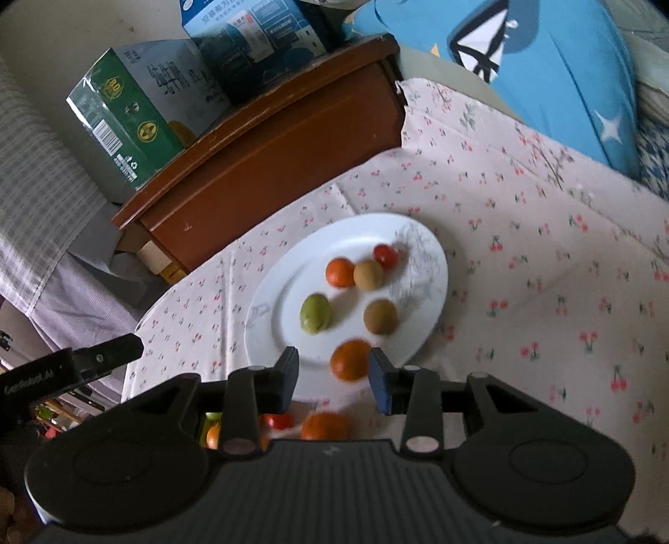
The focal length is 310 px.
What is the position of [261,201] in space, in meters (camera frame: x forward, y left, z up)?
(0.448, 0.103, 0.119)

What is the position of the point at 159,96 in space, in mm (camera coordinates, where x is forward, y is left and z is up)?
(323, 235, 254)

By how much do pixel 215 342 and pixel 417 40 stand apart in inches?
16.29

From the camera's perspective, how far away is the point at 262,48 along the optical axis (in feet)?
1.523

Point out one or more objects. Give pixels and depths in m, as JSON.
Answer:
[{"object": "white plate", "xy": [276, 318], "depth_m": 0.309}, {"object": "green fruit", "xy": [315, 312], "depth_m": 0.260}]

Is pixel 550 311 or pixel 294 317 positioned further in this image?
pixel 294 317

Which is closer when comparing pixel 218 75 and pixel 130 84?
pixel 130 84

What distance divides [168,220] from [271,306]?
25.2 cm

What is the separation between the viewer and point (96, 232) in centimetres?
55.5

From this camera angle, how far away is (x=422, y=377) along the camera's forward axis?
88 millimetres

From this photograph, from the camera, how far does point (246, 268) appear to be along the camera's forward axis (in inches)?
16.23

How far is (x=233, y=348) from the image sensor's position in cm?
32.2

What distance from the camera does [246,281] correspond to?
39.1 centimetres

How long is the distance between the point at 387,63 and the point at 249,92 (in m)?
0.330

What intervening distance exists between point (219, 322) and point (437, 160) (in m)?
0.339

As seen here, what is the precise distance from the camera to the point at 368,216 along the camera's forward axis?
32.8cm

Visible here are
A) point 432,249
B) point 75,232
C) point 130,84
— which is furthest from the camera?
point 75,232

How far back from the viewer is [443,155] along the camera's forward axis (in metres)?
0.343
